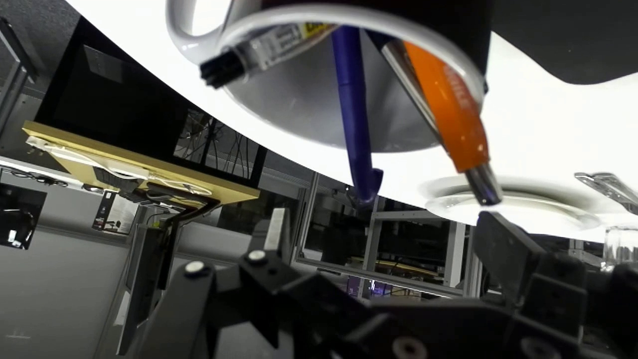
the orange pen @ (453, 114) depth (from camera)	97 mm
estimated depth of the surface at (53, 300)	3422 mm
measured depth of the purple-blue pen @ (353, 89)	137 mm
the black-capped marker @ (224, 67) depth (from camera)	84 mm
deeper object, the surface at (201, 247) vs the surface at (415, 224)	the surface at (201, 247)
